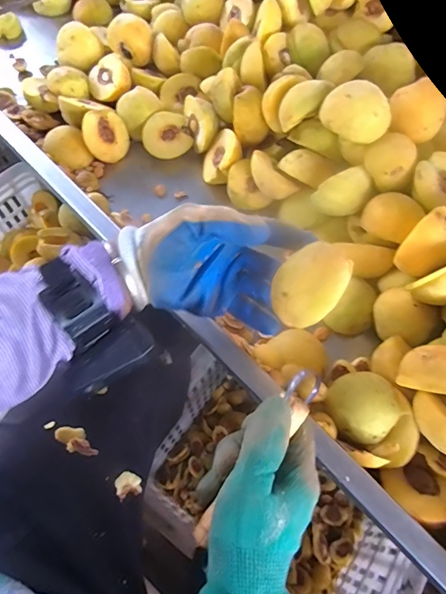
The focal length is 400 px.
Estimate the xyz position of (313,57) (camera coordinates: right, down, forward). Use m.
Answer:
(0.127, -0.336, 0.562)

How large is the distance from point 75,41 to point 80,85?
9.4 centimetres

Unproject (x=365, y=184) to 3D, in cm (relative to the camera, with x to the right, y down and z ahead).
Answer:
(14.7, -11.5, 41.0)

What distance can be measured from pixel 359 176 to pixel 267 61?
10.14 inches

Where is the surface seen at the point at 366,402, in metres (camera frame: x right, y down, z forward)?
(0.120, 0.088, 0.333)

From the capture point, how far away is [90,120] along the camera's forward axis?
0.52 m

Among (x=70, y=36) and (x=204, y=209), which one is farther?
(x=70, y=36)

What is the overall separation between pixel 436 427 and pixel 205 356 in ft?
1.01

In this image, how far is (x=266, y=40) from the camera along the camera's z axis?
0.55 meters

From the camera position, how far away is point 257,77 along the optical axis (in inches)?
20.02

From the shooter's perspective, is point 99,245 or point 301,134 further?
point 301,134

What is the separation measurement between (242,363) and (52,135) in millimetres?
405

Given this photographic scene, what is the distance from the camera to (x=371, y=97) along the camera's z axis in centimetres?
39.9

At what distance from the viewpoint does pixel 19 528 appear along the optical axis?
0.38 meters

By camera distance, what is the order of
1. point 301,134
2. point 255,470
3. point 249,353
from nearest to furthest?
point 255,470 → point 249,353 → point 301,134

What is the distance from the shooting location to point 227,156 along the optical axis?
503 millimetres

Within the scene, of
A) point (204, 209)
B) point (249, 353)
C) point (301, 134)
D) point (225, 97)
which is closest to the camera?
point (204, 209)

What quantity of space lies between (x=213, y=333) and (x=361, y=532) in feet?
1.56

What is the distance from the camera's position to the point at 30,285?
289mm

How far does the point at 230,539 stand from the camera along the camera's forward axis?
22.9cm

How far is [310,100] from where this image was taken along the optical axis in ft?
1.41

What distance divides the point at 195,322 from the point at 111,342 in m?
0.10

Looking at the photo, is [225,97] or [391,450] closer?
[391,450]
